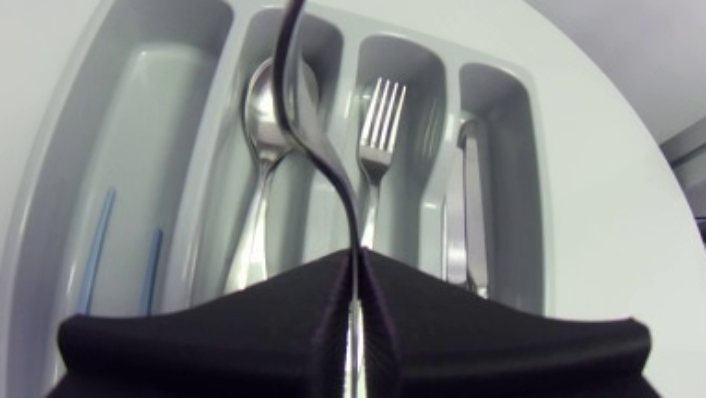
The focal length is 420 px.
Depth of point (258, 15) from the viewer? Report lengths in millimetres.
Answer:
219 mm
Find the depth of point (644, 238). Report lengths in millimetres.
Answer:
333 mm
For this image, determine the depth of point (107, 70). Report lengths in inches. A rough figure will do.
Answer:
8 in
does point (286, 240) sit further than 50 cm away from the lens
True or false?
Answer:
false
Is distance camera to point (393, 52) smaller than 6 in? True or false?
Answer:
false
